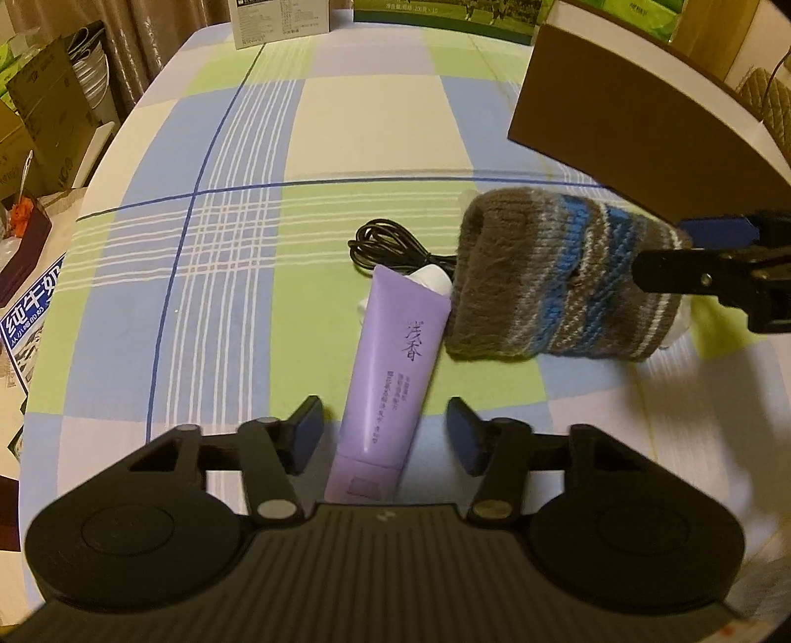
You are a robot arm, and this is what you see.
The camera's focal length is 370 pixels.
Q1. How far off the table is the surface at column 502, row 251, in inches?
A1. 3 inches

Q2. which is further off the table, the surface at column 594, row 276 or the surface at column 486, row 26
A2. the surface at column 594, row 276

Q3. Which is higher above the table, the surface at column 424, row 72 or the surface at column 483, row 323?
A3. the surface at column 483, row 323

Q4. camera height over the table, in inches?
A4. 7 inches

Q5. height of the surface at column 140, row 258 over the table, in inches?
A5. 0 inches

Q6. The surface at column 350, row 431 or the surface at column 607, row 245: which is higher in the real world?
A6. the surface at column 607, row 245

